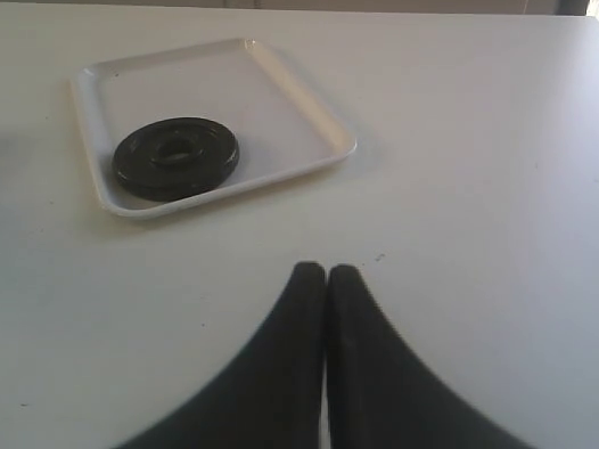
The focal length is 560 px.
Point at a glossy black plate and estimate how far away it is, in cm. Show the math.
Position in the image: (175, 157)
Endpoints: (114, 177), (237, 140)
Apparent size = √((237 - 114)² + (177 - 140)²) = 128 px
Actual size ≈ 9.4 cm
Depth = focal length · actual size / apparent size = 560 · 9.4 / 128 = 41.1 cm
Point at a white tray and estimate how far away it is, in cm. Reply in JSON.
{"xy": [191, 72], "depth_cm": 57.3}
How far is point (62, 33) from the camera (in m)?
0.68
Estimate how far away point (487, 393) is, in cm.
27.8
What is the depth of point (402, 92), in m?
0.53
